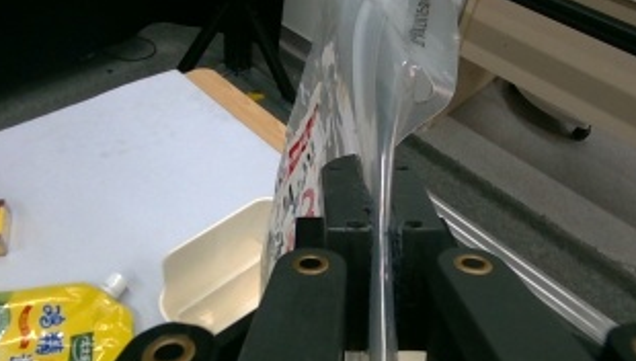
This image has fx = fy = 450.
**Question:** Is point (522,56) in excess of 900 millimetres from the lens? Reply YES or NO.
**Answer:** YES.

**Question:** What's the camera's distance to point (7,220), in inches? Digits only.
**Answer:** 18.7

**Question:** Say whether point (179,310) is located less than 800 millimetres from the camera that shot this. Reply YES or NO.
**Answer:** YES.

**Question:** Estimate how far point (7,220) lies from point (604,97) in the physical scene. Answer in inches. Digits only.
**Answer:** 53.4

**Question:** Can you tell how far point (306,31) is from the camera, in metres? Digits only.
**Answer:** 1.824

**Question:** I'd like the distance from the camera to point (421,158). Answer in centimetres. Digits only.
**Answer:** 154.6

